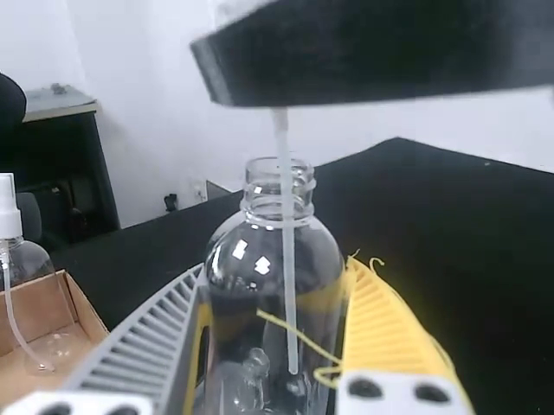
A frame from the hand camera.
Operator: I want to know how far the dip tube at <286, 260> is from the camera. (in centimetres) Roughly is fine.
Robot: Approx. 11 cm
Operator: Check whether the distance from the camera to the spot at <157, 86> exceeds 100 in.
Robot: No
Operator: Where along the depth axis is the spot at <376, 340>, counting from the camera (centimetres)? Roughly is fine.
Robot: Approx. 9 cm
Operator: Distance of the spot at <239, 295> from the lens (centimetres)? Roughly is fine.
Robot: Approx. 11 cm
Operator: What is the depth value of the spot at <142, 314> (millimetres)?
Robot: Approx. 97 mm
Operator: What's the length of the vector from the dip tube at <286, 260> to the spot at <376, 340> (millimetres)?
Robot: Approx. 30 mm
